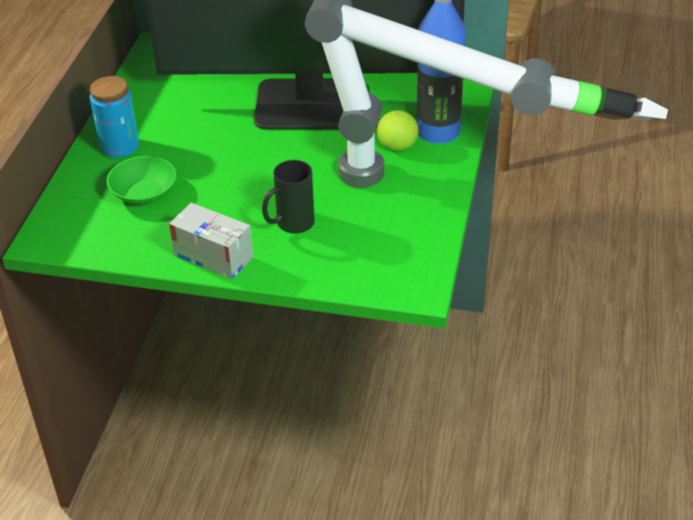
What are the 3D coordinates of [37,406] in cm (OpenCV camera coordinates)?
(-61.7, 29.3, 240.8)

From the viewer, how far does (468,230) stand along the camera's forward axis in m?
2.88

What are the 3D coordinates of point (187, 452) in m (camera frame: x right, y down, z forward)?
(-0.362, 0.438, 2.744)

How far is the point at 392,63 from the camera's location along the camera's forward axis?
2390 millimetres

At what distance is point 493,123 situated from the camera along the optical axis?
2655mm

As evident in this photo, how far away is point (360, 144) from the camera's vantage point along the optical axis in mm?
2215

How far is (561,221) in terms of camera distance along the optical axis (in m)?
3.31

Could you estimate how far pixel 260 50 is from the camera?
93.51 inches

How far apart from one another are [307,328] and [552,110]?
46.02 inches

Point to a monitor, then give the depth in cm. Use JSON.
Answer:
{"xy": [272, 51], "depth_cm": 237.6}

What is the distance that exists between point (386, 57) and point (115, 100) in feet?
1.75

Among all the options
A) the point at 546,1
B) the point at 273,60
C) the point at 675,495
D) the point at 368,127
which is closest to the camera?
the point at 368,127

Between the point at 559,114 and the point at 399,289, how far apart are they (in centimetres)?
177.0

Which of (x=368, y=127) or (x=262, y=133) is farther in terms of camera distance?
(x=262, y=133)

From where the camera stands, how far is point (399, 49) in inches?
80.24

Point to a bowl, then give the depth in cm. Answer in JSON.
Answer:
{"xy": [141, 179], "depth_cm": 229.2}

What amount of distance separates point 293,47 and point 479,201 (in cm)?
66.9

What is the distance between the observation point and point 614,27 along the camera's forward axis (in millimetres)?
4025

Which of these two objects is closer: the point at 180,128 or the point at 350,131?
the point at 350,131
